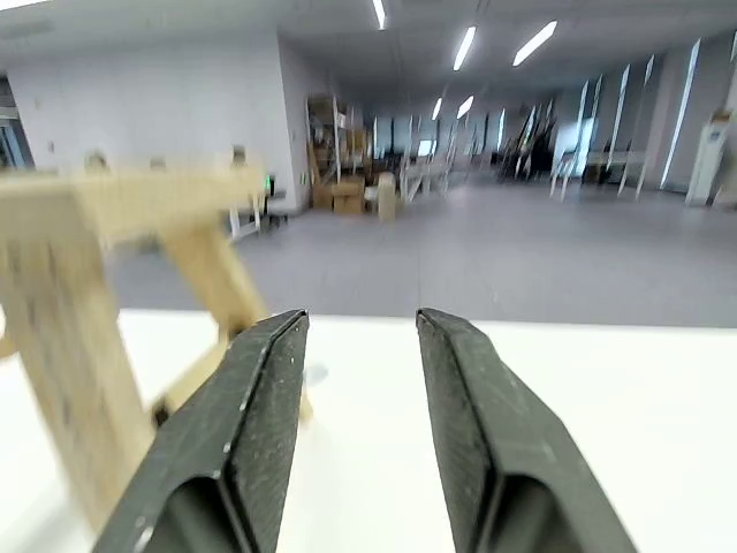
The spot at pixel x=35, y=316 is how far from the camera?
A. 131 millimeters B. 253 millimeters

A. 131 millimeters

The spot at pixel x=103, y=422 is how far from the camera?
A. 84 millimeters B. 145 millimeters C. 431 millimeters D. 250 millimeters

B. 145 millimeters

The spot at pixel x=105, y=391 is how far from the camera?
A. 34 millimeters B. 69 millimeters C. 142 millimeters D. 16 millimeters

C. 142 millimeters

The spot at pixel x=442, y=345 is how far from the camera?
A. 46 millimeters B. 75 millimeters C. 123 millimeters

B. 75 millimeters

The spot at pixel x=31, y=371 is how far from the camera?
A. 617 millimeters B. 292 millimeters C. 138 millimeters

C. 138 millimeters

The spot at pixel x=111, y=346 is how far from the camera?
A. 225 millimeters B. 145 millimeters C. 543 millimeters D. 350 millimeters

B. 145 millimeters

